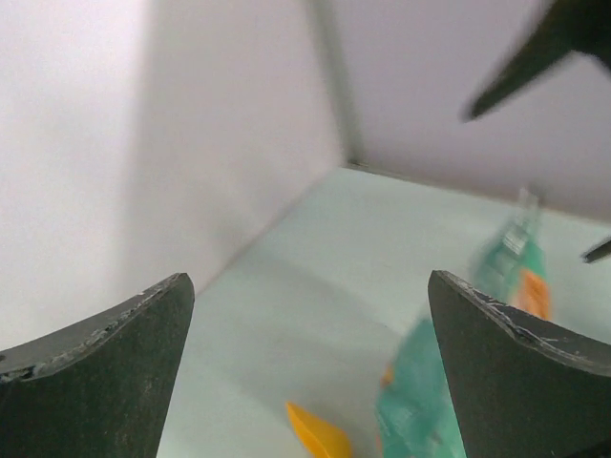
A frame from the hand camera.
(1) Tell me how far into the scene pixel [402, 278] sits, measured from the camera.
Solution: The range from the camera to pixel [402, 278] is 74.0 cm.
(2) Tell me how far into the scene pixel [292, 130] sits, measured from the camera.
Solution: The range from the camera to pixel [292, 130] is 93.9 cm.
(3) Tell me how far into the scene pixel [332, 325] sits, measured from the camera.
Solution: The range from the camera to pixel [332, 325] is 70.7 cm.
